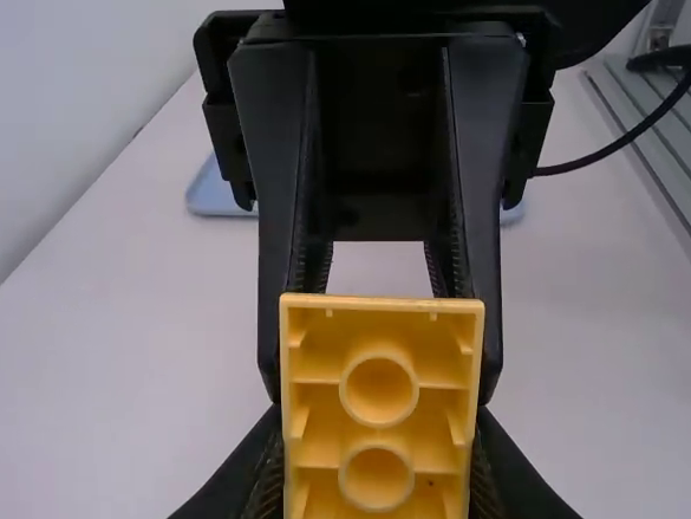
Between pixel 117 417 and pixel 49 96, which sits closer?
pixel 117 417

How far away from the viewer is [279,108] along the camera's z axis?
0.103 metres

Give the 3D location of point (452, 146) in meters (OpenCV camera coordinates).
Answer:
(0.023, -0.024, 0.097)

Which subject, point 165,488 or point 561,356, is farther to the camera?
point 561,356

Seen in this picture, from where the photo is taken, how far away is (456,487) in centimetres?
8.0

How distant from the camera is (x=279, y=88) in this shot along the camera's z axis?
0.347ft

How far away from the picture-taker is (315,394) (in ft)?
0.263

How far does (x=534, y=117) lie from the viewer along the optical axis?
13.0 centimetres

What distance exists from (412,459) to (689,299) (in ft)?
1.435

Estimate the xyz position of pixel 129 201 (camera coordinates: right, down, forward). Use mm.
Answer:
(-258, -69, 561)

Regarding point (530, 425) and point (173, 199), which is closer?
point (530, 425)

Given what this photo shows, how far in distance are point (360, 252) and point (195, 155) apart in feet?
1.000

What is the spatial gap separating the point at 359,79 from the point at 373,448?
0.089 metres

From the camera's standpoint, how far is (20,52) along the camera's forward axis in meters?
0.518

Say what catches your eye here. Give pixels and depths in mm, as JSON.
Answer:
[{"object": "block", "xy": [379, 426], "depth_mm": 75}]

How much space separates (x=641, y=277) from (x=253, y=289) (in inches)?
14.49

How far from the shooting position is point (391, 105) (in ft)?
0.410

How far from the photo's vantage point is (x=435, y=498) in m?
0.079
